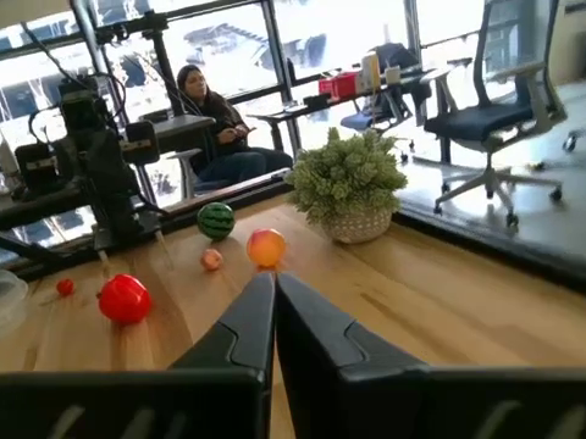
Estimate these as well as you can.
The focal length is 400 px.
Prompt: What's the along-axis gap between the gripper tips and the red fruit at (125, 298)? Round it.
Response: 0.31 meters

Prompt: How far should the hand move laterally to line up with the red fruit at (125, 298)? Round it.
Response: left 0.15 meters

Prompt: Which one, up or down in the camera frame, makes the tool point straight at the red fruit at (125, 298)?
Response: down

